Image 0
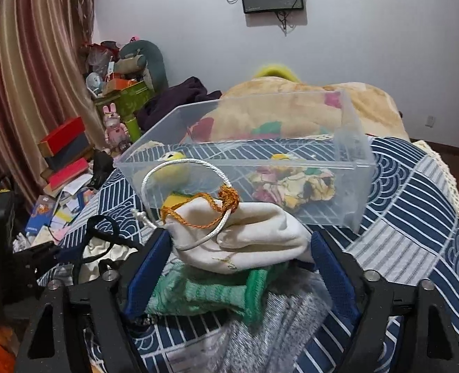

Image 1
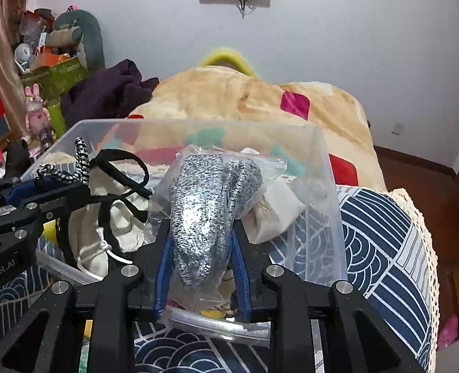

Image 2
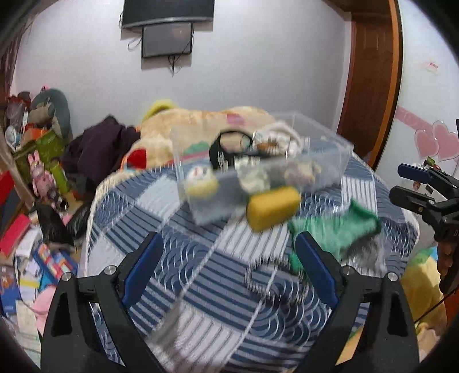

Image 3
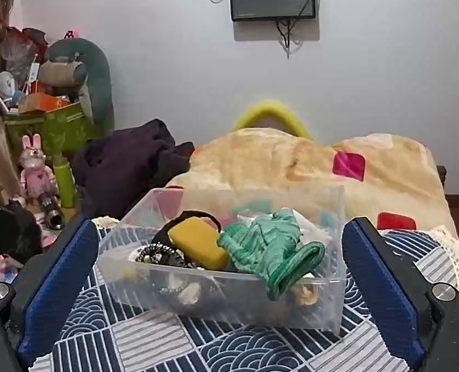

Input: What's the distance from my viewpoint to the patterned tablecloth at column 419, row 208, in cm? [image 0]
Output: 14.3
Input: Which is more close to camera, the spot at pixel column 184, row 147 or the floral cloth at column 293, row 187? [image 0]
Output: floral cloth at column 293, row 187
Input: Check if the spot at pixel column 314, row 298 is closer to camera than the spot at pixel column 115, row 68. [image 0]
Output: yep
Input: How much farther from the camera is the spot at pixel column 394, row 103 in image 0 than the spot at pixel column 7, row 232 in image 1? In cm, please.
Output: 50.8
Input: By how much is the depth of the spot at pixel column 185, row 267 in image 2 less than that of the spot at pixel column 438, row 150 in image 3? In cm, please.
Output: 131.8
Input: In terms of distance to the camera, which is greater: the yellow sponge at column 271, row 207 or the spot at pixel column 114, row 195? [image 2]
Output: spot at pixel column 114, row 195
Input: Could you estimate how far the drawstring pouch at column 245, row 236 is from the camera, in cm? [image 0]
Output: 11.3
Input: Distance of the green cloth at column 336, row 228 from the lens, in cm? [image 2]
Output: 16.1
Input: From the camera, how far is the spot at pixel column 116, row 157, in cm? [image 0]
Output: 94.8
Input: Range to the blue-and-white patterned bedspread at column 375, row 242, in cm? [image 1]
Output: 16.5
